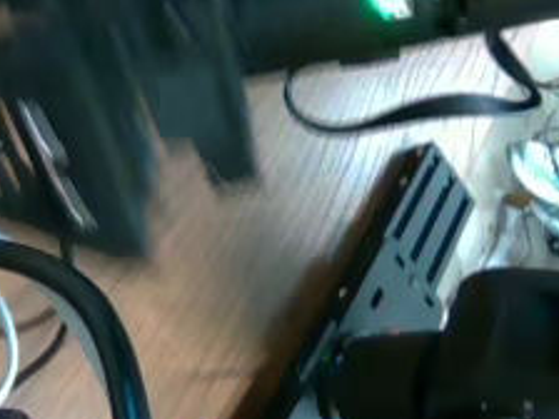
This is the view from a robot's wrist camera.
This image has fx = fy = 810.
depth at the point at (165, 295):
0.423 m
closer to camera (the point at (420, 93) vs the point at (345, 263)):
the point at (345, 263)
the point at (225, 335) distance from lens:
0.449 m
the point at (215, 86) range from camera:
0.184 m
depth reading for the point at (442, 285):
0.558 m
Distance (the point at (442, 285), the point at (420, 93)):
0.159 m
est. distance the point at (345, 263) to the point at (215, 86):
0.358 m
the point at (225, 335) / the point at (165, 295) distance:
0.046 m
